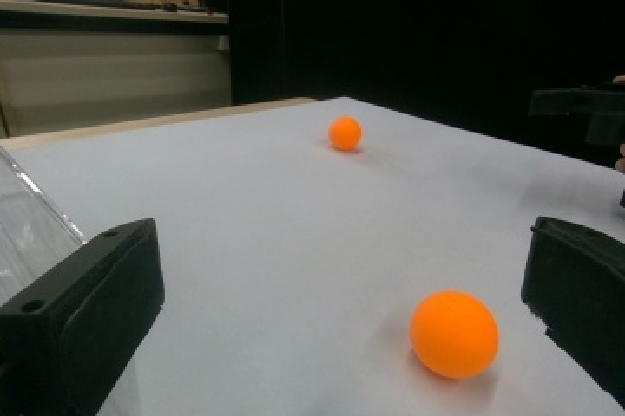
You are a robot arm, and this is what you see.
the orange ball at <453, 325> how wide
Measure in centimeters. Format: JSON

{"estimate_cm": 3.8}

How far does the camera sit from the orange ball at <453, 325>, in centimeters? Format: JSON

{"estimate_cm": 16.9}

